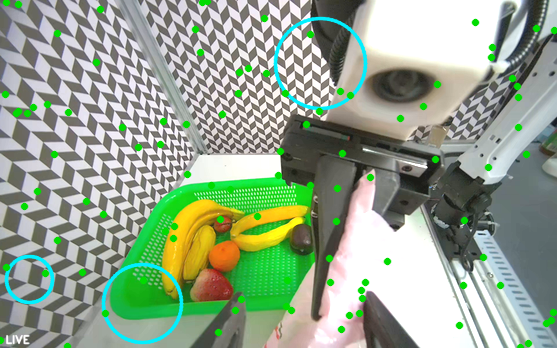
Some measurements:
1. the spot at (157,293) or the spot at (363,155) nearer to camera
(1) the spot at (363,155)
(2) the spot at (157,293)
1
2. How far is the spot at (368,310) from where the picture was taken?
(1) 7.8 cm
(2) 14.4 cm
1
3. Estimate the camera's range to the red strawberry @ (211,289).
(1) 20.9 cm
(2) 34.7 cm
2
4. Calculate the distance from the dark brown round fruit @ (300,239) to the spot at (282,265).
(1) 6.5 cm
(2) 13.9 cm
1
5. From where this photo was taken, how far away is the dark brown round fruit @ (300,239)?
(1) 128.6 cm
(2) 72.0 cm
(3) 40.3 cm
3
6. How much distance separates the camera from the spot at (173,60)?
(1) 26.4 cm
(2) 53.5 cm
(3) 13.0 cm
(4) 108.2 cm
2
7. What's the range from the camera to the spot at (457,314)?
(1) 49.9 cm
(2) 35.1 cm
2
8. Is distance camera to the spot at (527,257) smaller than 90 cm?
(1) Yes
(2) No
1
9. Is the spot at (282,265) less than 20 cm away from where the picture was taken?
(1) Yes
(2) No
2
